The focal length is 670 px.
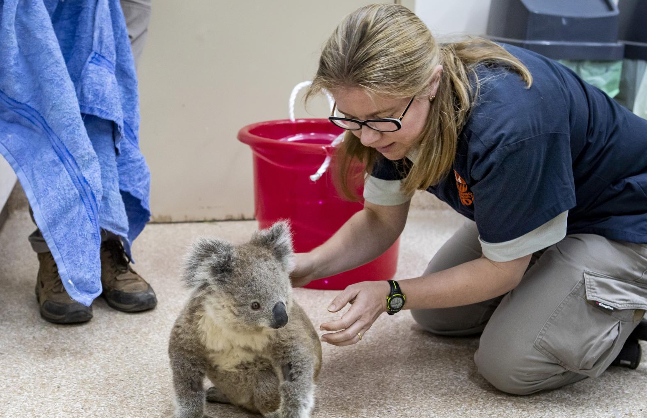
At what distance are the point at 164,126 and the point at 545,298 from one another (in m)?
1.87

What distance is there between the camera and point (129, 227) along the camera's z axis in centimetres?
216

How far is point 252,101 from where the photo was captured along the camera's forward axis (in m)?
2.98

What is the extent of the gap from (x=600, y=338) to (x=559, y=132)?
0.55m

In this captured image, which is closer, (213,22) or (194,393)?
(194,393)

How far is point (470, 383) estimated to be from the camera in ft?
5.80

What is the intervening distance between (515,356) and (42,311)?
1379 mm

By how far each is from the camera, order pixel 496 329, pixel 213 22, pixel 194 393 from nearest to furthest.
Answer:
pixel 194 393, pixel 496 329, pixel 213 22

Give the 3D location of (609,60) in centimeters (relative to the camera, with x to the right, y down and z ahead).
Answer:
(119, -62, 280)

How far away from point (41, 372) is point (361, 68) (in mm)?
1163

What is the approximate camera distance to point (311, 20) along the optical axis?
2937 mm

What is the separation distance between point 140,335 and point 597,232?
1.30 metres

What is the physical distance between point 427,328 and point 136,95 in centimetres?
115

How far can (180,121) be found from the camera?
2.94 metres

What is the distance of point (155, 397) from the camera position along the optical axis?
5.36ft

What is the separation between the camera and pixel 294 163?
7.29 ft

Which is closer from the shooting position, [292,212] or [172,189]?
[292,212]

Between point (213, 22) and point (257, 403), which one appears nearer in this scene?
point (257, 403)

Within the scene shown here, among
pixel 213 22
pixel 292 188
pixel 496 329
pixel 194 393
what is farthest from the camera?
pixel 213 22

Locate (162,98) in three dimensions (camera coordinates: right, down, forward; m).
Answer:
(-0.70, -0.48, 2.89)

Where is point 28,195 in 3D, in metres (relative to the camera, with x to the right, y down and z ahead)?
(-0.80, -0.04, 1.80)

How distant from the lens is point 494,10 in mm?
3039

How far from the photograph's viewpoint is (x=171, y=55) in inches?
113
